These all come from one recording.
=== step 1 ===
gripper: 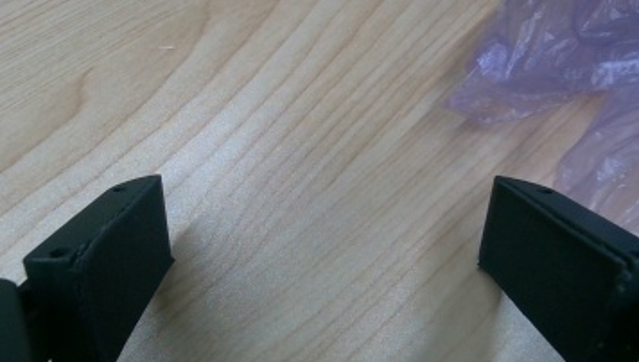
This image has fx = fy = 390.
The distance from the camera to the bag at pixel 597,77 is 11.9 cm.
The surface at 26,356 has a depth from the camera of 4.7 cm.
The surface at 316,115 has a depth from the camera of 12.3 cm.
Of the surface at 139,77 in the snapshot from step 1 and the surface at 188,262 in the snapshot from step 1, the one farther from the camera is the surface at 139,77 in the snapshot from step 1.
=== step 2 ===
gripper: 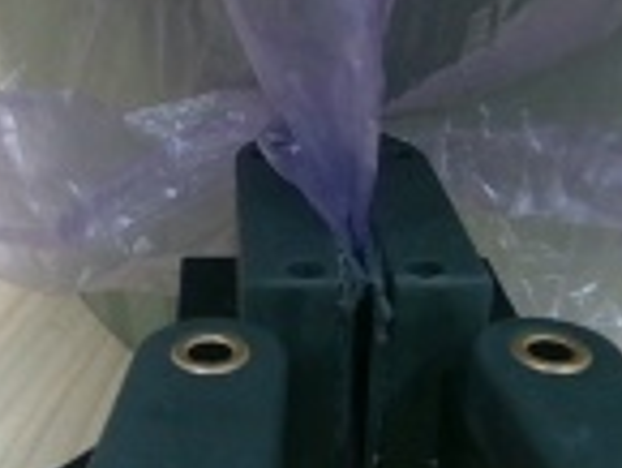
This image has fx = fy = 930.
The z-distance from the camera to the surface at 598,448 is 6.5 cm.
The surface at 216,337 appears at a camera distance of 7.6 cm.
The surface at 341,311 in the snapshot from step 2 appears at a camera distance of 8.6 cm.
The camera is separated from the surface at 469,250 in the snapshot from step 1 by 10.6 cm.
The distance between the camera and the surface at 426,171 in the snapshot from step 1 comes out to 11.7 cm.
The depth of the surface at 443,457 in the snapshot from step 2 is 8.8 cm.
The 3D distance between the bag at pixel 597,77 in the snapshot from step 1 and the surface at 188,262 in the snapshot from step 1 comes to 12.7 cm.
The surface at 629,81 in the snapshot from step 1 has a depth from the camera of 12.1 cm.
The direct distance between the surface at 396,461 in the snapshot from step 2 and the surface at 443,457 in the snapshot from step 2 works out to 0.5 cm.
